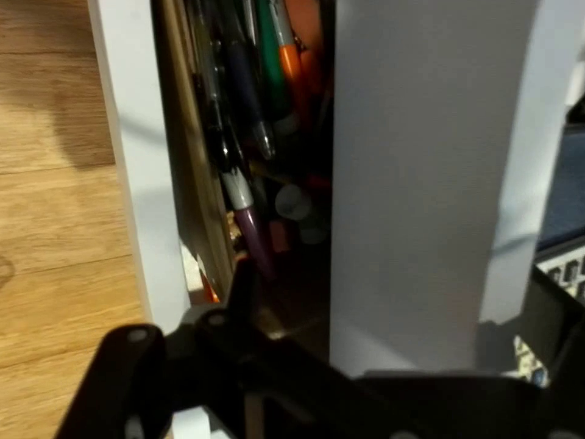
What's the depth of pixel [66, 61] in this frame, in centimeters? Roughly is fine. Say it as you would aloud.
Fifty-four centimetres
Depth check: is pixel [516, 278] in front of pixel [41, 39] from the camera's point of view?
Yes
Depth check: is pixel [121, 337] in front of pixel [582, 197] from the camera's point of view?
Yes
